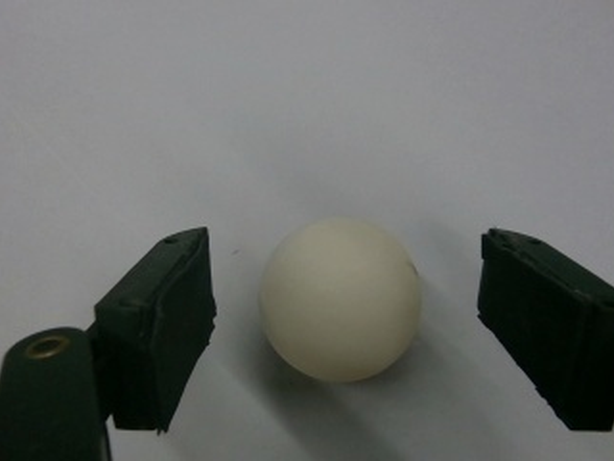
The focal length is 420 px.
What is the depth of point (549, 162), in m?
0.15
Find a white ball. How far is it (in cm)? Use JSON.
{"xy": [338, 292], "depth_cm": 9.3}
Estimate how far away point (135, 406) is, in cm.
6.6
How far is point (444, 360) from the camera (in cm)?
11.8
